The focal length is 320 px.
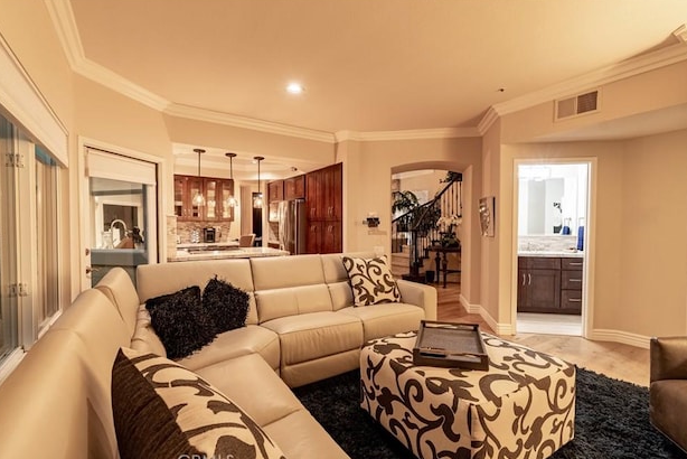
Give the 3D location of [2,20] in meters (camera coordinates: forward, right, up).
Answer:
(1.35, -1.41, 0.86)

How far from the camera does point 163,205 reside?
3.76 metres

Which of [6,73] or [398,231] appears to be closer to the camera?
[6,73]

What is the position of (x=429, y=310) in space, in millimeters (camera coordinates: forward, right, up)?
(3130, 833, -791)

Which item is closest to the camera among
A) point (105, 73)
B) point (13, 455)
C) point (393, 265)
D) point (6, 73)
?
point (13, 455)

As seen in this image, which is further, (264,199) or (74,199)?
(264,199)

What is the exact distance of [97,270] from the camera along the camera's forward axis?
3.24 metres

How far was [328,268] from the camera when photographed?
3.37 m

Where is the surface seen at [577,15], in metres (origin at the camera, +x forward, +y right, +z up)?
(2.14, 1.55, 1.41)

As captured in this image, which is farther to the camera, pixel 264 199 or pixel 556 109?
pixel 264 199

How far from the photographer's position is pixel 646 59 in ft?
8.70

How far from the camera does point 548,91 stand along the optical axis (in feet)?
10.9

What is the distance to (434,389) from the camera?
1576 millimetres

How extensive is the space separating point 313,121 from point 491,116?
7.50ft

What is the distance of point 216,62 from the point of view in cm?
280

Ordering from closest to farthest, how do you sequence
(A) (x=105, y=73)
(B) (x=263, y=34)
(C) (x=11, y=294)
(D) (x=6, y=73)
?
(D) (x=6, y=73)
(C) (x=11, y=294)
(B) (x=263, y=34)
(A) (x=105, y=73)

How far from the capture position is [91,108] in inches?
115

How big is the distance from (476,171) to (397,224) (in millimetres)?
3575

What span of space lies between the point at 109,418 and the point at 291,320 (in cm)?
165

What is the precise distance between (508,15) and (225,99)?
2843 millimetres

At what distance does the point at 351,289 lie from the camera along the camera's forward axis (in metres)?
3.25

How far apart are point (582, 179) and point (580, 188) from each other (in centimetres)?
15

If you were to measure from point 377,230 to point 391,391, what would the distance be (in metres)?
3.31
